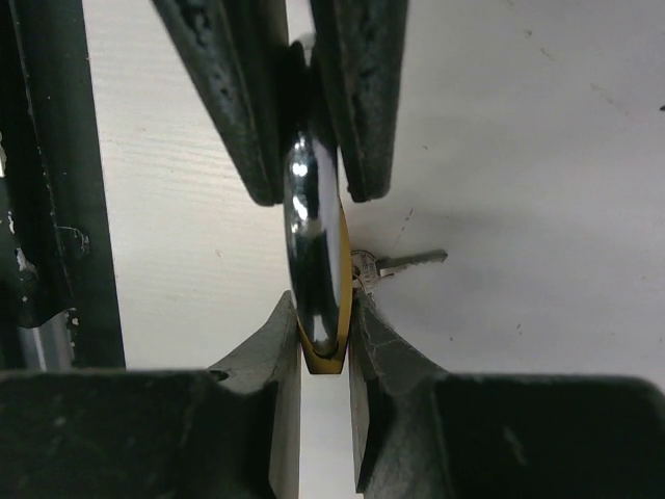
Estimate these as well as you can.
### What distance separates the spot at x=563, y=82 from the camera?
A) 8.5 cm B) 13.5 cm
B) 13.5 cm

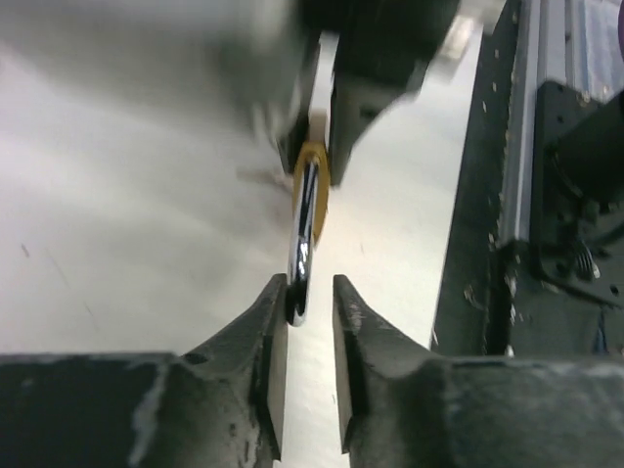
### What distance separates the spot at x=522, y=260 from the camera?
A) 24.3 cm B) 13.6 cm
A) 24.3 cm

